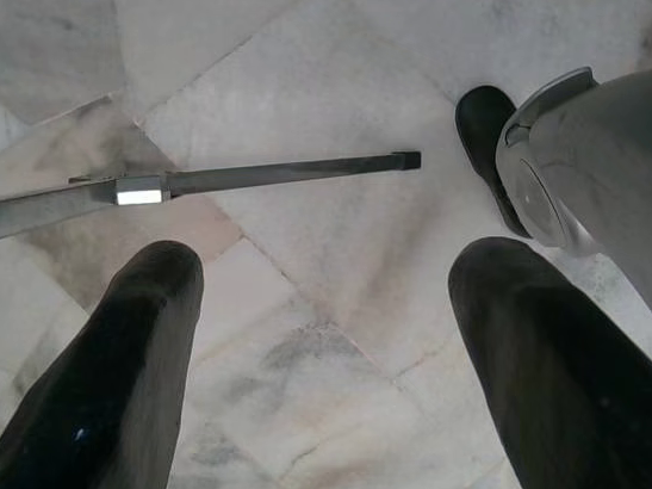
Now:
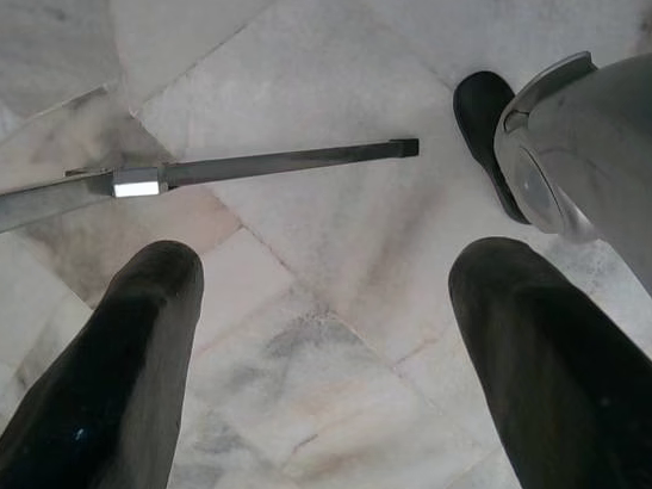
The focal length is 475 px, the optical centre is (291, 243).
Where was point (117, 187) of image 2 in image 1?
[119, 195]
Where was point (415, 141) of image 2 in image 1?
[417, 154]
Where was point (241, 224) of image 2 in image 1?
[242, 234]
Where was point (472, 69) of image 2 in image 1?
[474, 84]
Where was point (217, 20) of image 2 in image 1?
[222, 32]
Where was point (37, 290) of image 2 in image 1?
[37, 297]
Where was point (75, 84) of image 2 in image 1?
[80, 92]
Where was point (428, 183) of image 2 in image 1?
[430, 195]
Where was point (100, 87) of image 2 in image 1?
[105, 96]
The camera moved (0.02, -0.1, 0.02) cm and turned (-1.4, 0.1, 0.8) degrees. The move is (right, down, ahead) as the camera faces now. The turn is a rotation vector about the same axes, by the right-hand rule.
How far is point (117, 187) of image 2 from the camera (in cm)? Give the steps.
Match in image 1: (119, 195)
Lens distortion: small
With the camera's turn undone = (119, 195) rotated by (1.4, -0.1, -0.8) degrees = (117, 186)
Disparity in y = 186 - 187 = -1 px, too small to triangulate
Depth by eye ≈ 36.0 cm
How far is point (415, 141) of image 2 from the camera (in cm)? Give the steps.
Match in image 1: (417, 154)
Lens distortion: small
With the camera's turn undone = (417, 154) rotated by (1.4, -0.1, -0.8) degrees = (415, 140)
Disparity in y = 140 - 141 = -1 px, too small to triangulate
Depth by eye ≈ 58.8 cm
